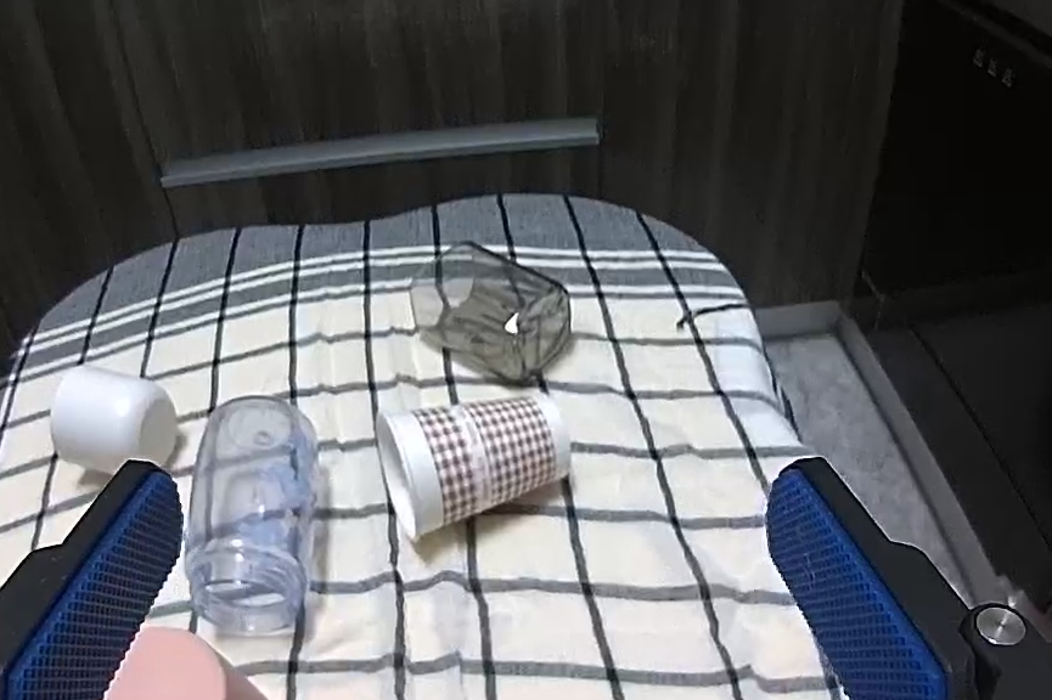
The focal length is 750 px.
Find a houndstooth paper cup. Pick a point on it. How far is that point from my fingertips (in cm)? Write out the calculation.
Where the fingertips would meet: pixel (477, 462), depth ≈ 12.9 cm
Houndstooth paper cup: pixel (451, 462), depth ≈ 36.2 cm
Forward = object depth − fingertip depth = 36.2 − 12.9 = 23.3 cm
Right of the fingertips ≈ -1.1 cm
Down from the fingertips ≈ 6.6 cm
Distance = √(forward² + right² + down²) = √(23.3² + (-1.1)² + 6.6²) = 24.2 cm
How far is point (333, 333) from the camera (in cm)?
54.3
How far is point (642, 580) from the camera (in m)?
0.350
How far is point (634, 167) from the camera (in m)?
0.959
